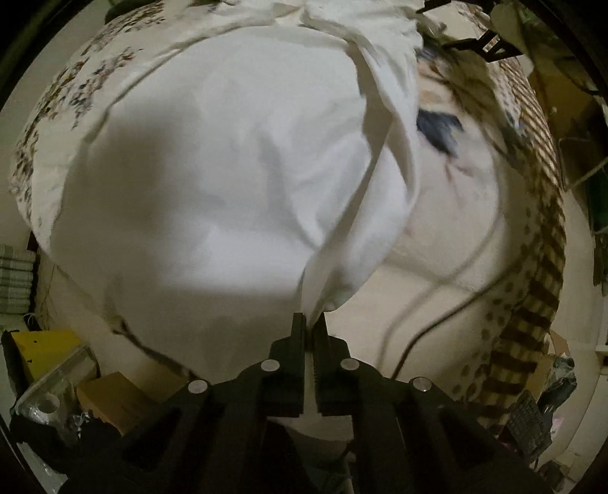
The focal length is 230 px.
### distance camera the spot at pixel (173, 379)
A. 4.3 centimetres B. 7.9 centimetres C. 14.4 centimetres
C.

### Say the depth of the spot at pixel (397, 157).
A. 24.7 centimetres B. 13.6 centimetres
B.

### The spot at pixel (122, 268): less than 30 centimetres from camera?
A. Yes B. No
A.

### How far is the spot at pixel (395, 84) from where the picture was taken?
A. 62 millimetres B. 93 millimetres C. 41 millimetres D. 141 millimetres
D.

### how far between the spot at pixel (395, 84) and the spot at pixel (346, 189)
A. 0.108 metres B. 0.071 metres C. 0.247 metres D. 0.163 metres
A.

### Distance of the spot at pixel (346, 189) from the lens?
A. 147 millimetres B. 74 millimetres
A.

